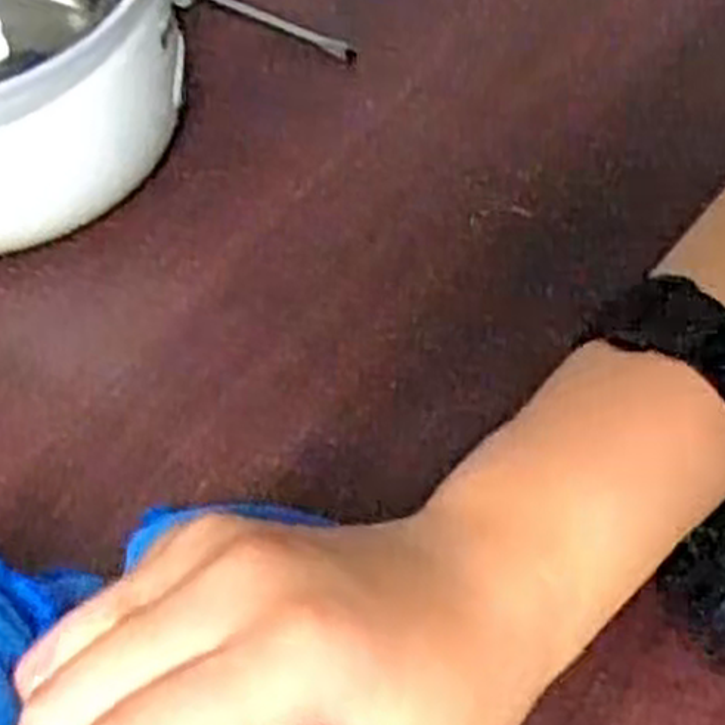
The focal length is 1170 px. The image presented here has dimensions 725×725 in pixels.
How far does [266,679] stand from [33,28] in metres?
0.380

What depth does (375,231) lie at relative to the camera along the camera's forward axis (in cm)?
46.0

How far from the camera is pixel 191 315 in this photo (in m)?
0.446

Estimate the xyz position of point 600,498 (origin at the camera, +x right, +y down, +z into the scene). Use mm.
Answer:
(58, 33, 286)

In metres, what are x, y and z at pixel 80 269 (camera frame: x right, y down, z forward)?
(-0.110, -0.036, 0.463)

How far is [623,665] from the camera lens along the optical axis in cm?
33.2

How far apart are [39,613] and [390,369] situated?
0.585ft

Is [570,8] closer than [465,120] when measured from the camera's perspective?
No

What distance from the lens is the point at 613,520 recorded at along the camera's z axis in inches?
11.20

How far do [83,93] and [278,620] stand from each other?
27.9cm

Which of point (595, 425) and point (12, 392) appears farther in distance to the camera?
point (12, 392)

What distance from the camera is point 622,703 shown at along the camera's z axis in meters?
0.327

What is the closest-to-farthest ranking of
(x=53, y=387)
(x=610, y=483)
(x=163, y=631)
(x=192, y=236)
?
(x=163, y=631), (x=610, y=483), (x=53, y=387), (x=192, y=236)

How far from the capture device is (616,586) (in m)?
0.279

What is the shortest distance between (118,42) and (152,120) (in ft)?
0.124

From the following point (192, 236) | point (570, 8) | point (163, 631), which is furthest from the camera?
point (570, 8)

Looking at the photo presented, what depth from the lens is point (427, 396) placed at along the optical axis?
0.398 metres

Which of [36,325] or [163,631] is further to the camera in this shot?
[36,325]

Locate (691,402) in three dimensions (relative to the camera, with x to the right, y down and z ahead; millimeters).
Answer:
(83, 10, 295)

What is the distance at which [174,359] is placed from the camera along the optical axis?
43.3cm

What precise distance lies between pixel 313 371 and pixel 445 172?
0.106 m

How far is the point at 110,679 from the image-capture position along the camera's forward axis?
0.220 meters

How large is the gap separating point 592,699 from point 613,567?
66 mm
